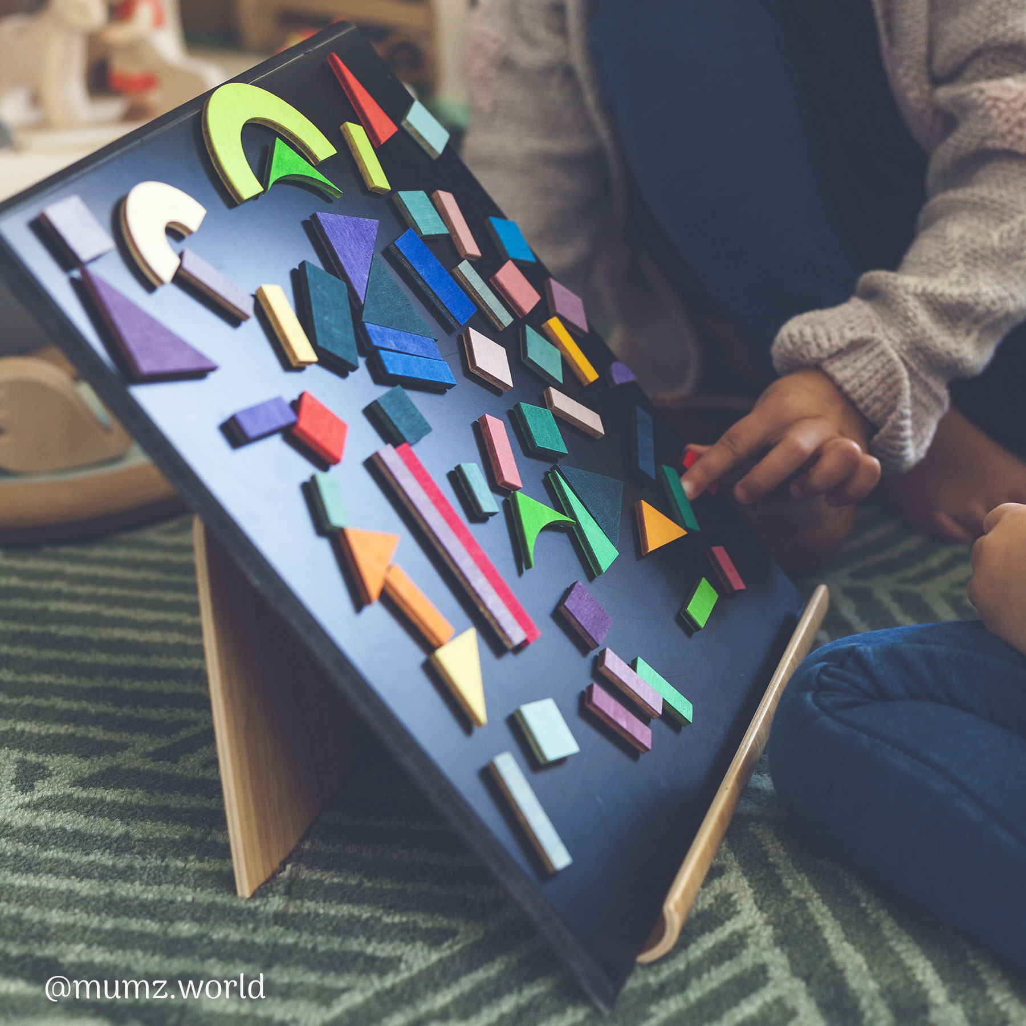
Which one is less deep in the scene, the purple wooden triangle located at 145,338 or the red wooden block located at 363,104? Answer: purple wooden triangle
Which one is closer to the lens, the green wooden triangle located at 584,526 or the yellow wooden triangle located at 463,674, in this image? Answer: yellow wooden triangle
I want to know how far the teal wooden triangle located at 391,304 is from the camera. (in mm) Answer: 590
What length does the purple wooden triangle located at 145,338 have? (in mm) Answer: 63
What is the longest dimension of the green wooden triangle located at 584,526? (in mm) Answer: 59
